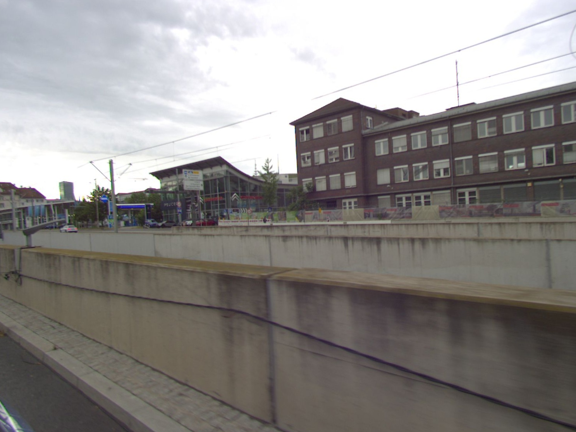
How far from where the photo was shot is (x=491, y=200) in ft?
124

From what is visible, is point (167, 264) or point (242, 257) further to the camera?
point (167, 264)

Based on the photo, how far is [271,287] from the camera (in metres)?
16.4

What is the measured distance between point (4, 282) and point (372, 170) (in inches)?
1872

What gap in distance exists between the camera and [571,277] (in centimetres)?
885

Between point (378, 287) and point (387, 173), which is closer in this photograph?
point (378, 287)

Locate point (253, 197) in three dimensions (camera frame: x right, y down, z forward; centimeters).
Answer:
(-670, -354, 7659)

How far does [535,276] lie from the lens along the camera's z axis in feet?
30.9

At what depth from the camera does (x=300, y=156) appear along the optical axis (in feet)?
196

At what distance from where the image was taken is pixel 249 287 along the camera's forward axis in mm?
17574

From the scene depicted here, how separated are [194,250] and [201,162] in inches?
2193

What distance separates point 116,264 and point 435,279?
76.4 feet

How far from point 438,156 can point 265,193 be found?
119 ft

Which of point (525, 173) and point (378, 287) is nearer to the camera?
point (378, 287)

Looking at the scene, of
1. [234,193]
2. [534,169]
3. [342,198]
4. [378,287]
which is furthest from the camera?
[234,193]

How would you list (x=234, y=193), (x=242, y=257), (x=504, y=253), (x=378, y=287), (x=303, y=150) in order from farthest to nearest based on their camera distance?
(x=234, y=193)
(x=303, y=150)
(x=242, y=257)
(x=378, y=287)
(x=504, y=253)

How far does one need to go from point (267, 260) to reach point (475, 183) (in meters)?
34.4

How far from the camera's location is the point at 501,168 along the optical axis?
133ft

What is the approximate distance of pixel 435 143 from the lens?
53043mm

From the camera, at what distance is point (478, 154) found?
4213cm

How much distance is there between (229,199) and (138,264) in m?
47.7

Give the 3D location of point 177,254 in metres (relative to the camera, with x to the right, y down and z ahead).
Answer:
(-6.14, 2.08, 21.94)

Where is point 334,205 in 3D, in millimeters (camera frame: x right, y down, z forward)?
(7261, -1628, 59885)
